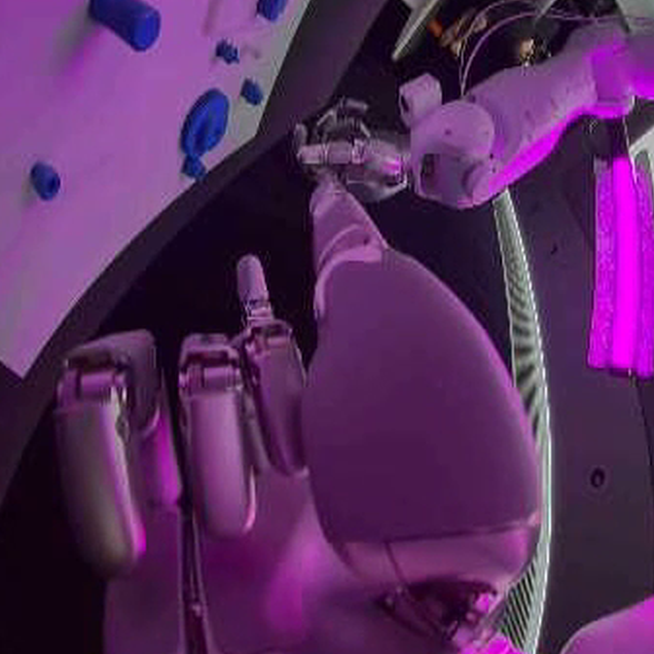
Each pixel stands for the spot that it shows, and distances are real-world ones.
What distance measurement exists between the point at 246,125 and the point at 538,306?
1.909 metres

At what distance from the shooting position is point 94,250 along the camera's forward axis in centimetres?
16.8

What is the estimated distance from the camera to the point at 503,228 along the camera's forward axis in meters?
2.029

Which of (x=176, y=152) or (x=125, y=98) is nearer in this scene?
(x=125, y=98)

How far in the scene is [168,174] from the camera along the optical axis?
0.712ft

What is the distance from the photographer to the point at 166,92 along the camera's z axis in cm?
14.4

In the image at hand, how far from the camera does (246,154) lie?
39.3 cm

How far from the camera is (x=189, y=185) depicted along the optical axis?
0.896 ft

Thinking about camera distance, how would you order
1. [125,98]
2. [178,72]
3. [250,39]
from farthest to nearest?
[250,39], [178,72], [125,98]

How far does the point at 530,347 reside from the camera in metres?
1.355

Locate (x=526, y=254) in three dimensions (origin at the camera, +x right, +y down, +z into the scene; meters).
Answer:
(1.589, -0.444, 1.694)

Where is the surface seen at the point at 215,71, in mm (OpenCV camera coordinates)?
(-101, -184, 178)

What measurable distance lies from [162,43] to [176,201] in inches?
7.48

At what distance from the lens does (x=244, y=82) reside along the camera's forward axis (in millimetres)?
234

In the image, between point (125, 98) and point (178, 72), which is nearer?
point (125, 98)

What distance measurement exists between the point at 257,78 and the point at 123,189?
0.637 ft

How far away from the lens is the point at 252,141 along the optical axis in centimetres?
37.6

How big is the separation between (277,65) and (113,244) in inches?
10.39

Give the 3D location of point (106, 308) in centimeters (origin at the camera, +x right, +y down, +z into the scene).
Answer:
(-26.2, -1.4, 24.5)

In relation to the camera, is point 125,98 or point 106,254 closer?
point 125,98

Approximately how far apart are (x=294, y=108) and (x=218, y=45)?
33.4cm

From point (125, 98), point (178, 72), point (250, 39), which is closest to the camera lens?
point (125, 98)

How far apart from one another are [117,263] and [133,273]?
52 mm
